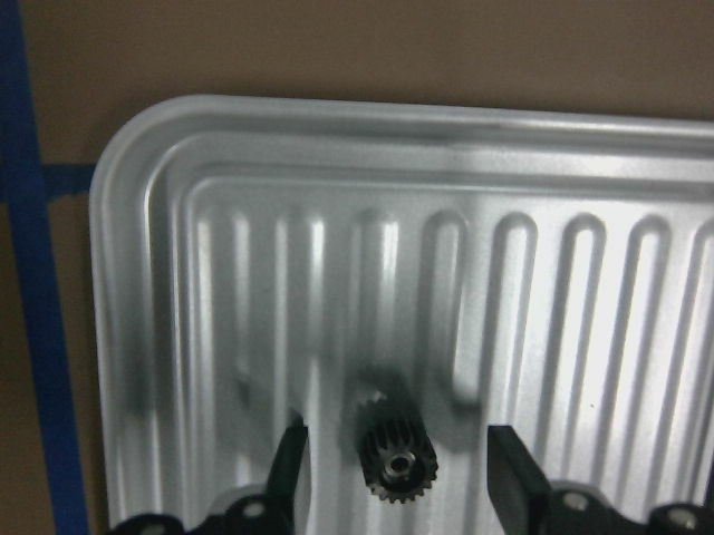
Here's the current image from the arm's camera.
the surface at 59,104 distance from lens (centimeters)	13
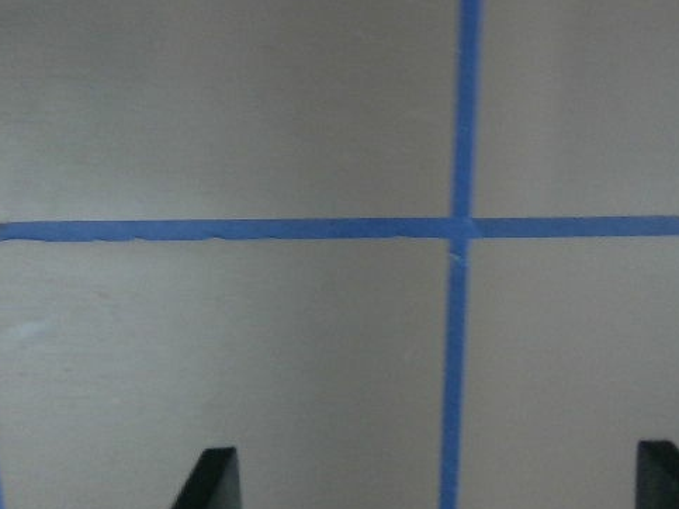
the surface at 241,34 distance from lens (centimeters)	29
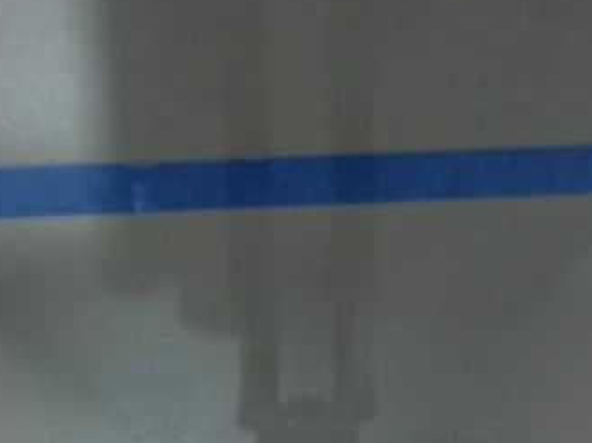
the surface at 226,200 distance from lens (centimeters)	15
